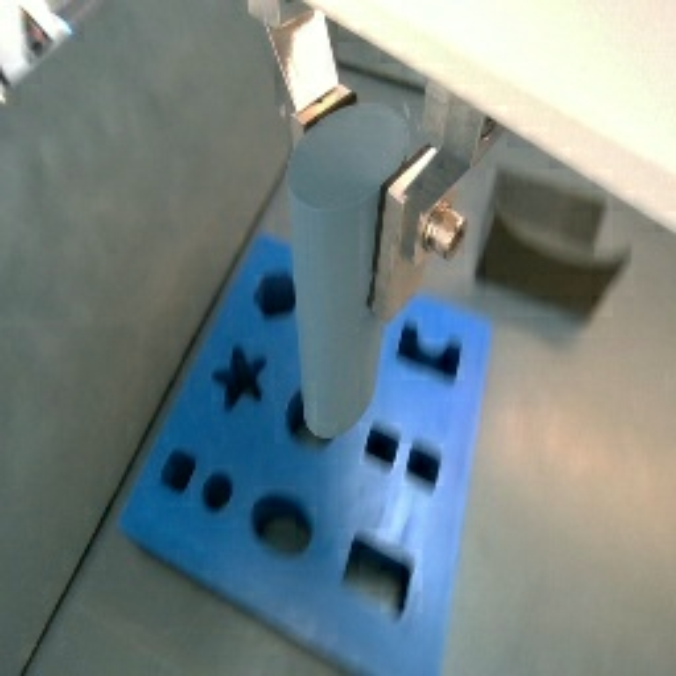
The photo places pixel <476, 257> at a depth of 45.6 cm.
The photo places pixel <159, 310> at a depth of 38.5 cm.
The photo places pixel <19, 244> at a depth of 30.6 cm.
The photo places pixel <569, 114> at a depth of 6.7 cm.
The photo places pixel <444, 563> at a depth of 27.8 cm.
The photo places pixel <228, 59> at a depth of 47.0 cm.
